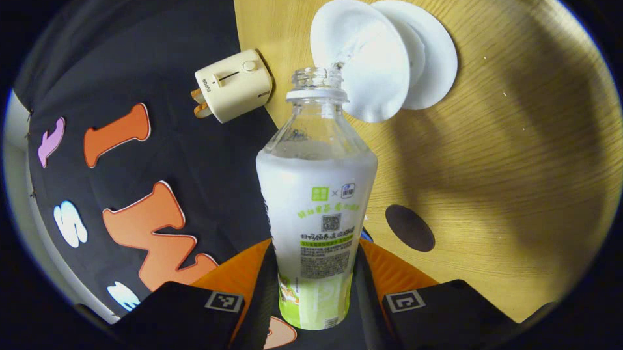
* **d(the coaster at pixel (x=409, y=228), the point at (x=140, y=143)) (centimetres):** 64.2
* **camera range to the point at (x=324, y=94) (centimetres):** 8.2
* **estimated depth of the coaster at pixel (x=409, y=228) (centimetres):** 25.7
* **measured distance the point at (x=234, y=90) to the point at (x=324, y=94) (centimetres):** 31.7
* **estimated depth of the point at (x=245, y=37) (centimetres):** 36.0
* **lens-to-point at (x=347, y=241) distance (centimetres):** 9.0
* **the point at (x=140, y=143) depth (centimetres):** 41.7
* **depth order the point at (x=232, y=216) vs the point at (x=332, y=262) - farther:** point at (x=232, y=216)
